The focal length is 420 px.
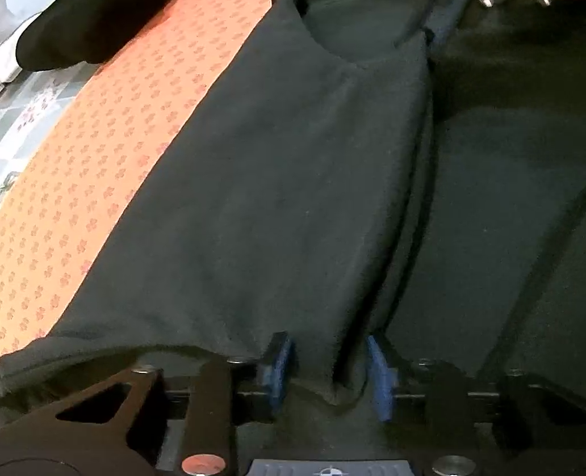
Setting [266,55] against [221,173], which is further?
[266,55]

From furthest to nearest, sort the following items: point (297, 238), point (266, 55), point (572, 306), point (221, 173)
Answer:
point (266, 55) → point (221, 173) → point (297, 238) → point (572, 306)

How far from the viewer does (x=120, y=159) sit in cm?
32.1

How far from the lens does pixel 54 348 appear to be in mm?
195

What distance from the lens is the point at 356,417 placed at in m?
0.149

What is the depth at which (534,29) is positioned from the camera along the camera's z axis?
0.683 feet

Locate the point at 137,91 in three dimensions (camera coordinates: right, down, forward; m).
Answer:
(-0.153, -0.141, 0.376)

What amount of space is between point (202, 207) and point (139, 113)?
0.171 metres

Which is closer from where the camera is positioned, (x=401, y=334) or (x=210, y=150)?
(x=401, y=334)

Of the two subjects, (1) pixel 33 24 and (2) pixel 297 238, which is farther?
(1) pixel 33 24

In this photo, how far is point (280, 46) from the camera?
0.282 metres

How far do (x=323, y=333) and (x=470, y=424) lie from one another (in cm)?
9.4

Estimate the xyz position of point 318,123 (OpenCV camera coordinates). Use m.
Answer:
(0.014, -0.064, 0.233)

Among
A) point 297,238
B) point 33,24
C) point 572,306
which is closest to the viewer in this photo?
point 572,306

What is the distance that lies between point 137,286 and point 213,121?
0.390 feet

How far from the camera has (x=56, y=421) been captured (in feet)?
0.225

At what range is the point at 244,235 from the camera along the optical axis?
213 millimetres

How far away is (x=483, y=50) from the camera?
0.707 feet

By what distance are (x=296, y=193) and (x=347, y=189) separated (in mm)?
28

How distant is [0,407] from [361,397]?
206 mm

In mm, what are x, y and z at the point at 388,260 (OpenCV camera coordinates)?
(39, 9, 172)

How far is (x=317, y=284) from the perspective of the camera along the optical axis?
178 millimetres

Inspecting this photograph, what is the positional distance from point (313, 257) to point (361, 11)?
210mm
